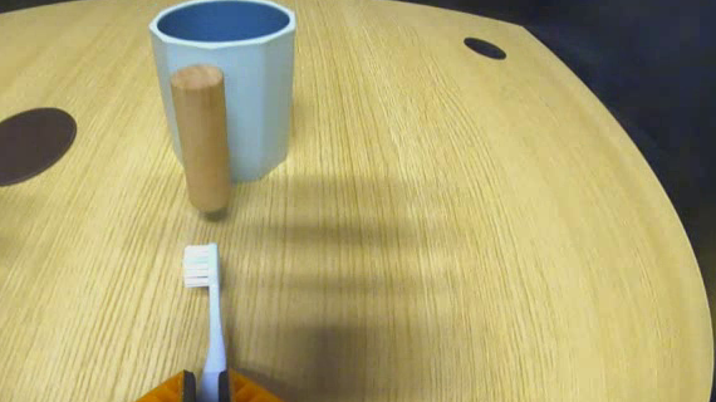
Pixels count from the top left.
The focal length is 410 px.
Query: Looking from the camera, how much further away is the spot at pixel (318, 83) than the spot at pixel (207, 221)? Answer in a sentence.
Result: That's about 11 cm.
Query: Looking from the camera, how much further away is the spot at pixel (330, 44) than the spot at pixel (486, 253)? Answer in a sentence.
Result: That's about 13 cm.
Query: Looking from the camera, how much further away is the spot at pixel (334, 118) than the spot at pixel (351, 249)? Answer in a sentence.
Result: That's about 7 cm.
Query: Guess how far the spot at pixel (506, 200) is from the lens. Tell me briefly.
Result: Maybe 27 cm.
